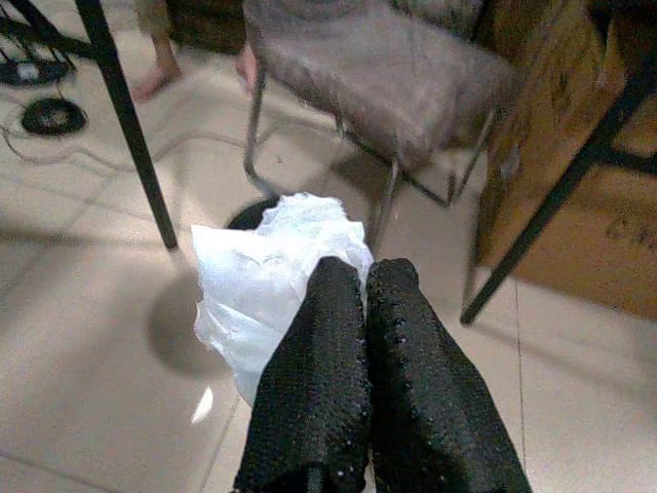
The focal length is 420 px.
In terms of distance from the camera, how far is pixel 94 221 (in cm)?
101.5

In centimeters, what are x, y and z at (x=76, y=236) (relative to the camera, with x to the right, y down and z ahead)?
(-59.7, -1.5, 98.3)

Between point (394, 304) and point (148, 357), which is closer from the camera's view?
point (394, 304)

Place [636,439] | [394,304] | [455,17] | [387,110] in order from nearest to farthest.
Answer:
[394,304] < [387,110] < [636,439] < [455,17]

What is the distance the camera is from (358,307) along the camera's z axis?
0.072 meters

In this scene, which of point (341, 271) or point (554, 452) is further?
point (554, 452)

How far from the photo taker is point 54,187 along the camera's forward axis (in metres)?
1.069

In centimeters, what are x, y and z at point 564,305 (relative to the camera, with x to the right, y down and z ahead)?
(56.5, 15.0, 100.0)

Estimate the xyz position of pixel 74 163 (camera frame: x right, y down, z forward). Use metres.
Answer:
(-0.691, -0.215, 1.128)

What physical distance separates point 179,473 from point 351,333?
2.619 ft

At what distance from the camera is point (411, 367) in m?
0.060

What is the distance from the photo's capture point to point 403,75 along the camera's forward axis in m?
0.788

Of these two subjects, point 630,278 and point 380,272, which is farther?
point 630,278

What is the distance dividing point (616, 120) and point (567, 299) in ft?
1.934

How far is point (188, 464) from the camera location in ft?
2.379

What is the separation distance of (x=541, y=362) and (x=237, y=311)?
0.960 meters

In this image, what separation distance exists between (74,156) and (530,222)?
1.150 m

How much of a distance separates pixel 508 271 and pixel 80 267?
2.985ft

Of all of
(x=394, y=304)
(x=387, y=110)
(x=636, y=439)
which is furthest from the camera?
(x=636, y=439)

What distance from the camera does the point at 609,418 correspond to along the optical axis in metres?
0.845

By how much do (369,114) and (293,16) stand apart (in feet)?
1.031

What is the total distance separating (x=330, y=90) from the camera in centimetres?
75.9

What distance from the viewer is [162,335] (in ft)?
2.830
